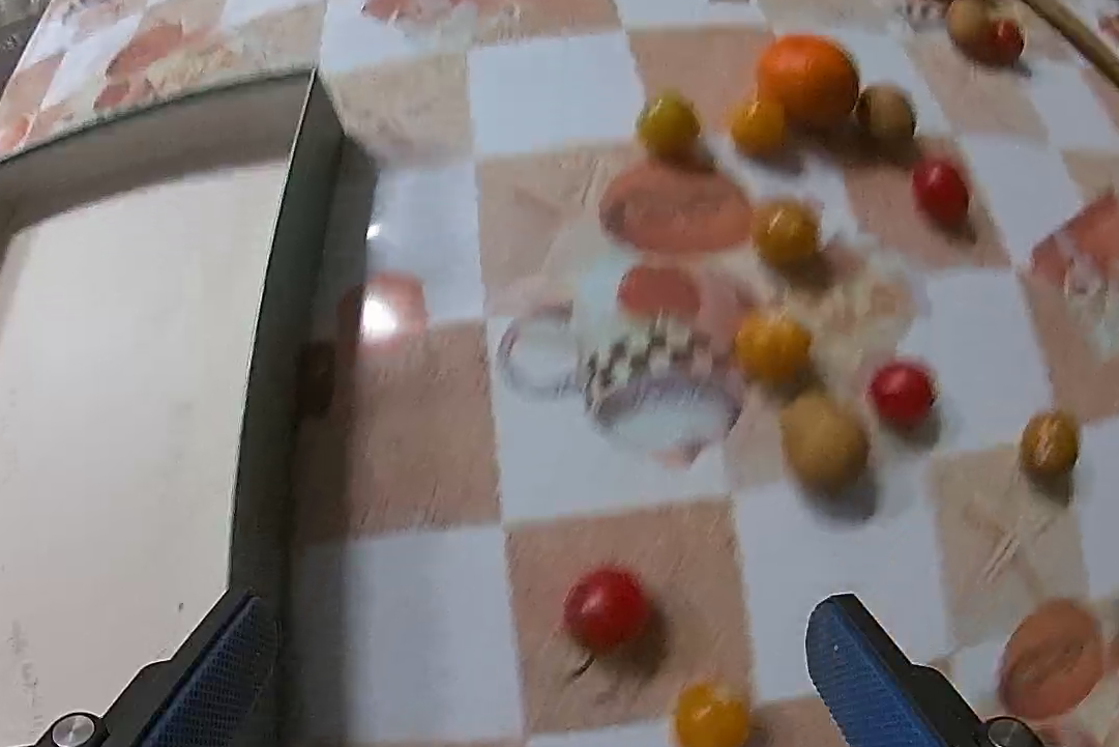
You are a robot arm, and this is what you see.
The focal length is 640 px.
Prompt: Suppose the red tomato seen at (609, 608) is rotated so it points at the brown fruit seen at (827, 444). Does it then point left or right in the camera's view? Return JSON.
Response: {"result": "right"}

Prompt: Compared with panning left, does panning the camera right carry less or more chance of the brown fruit seen at (827, 444) blocking the middle of the view? Return JSON.
Response: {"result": "more"}

Prompt: If you crop this photo a little at a time from the bottom edge, which of the brown fruit seen at (827, 444) or the yellow-orange tomato seen at (712, 716) gets cut off first? Return JSON.
Response: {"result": "the yellow-orange tomato"}

